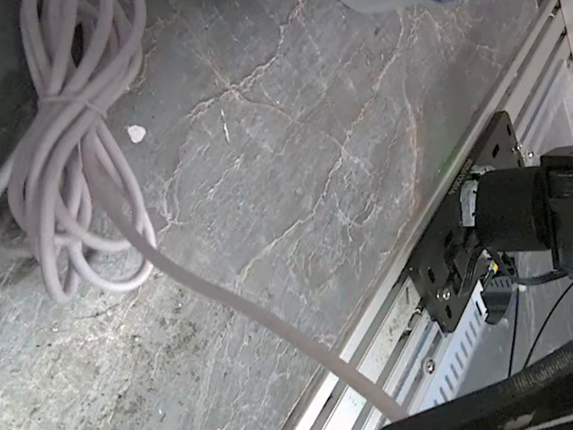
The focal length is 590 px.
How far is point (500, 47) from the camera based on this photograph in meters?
0.52

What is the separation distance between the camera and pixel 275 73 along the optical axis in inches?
12.98

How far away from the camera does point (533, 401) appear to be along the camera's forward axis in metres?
0.10

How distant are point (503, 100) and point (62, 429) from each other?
42.6 centimetres

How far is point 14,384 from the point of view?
0.23m

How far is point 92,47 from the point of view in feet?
0.84

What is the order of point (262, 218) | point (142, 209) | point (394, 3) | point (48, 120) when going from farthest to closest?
point (394, 3) > point (262, 218) > point (142, 209) > point (48, 120)

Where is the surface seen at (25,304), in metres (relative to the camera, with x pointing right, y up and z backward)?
(-0.087, -0.032, -0.239)

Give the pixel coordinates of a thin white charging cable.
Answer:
[74, 151]

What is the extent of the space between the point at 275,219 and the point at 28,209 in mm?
117

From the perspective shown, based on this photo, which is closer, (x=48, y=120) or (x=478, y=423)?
(x=478, y=423)

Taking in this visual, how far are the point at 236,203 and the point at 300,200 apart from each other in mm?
42

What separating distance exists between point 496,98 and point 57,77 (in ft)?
1.22

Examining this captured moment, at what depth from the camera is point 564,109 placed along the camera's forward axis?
61.0 centimetres

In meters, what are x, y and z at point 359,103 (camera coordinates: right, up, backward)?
(0.049, 0.064, -0.376)

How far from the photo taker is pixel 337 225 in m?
0.35

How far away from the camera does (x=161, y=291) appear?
0.901 feet

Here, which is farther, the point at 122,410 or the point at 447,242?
the point at 447,242
